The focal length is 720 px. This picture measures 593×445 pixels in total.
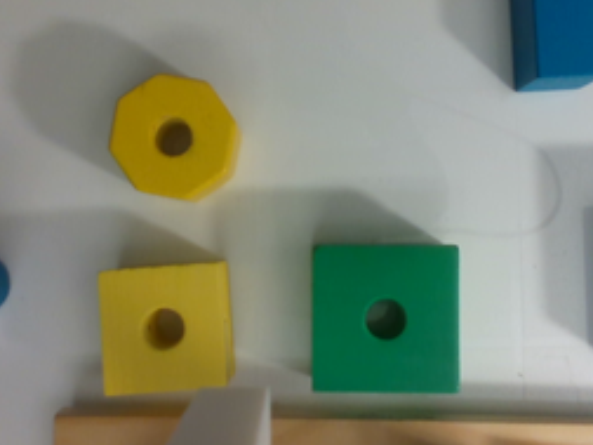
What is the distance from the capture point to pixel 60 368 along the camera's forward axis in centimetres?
32.3

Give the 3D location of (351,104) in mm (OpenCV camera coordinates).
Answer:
(25, -53, 324)

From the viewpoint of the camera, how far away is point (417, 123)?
323mm

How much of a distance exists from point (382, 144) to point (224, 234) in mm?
81

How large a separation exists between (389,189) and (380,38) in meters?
0.07

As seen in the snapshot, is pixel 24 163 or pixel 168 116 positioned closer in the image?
pixel 168 116

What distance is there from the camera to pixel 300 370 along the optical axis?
322 millimetres

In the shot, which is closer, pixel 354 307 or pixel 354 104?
pixel 354 307

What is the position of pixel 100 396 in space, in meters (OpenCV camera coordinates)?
(-0.087, 0.077, 0.322)

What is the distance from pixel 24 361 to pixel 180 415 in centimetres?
7.6

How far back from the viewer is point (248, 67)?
1.063ft

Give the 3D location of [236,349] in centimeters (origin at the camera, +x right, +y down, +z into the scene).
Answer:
(-2.7, 5.7, 32.2)

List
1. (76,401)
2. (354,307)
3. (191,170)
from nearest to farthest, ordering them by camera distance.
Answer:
(354,307), (191,170), (76,401)

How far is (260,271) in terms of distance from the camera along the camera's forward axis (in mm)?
323

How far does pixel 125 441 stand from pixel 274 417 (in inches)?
2.43

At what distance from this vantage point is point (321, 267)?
0.09 m

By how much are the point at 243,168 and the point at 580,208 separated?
0.15m

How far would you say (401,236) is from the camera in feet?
1.06

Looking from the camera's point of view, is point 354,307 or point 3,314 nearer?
point 354,307

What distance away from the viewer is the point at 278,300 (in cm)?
32.2

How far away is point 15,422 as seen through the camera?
0.32 metres

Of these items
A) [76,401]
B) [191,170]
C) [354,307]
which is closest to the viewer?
[354,307]
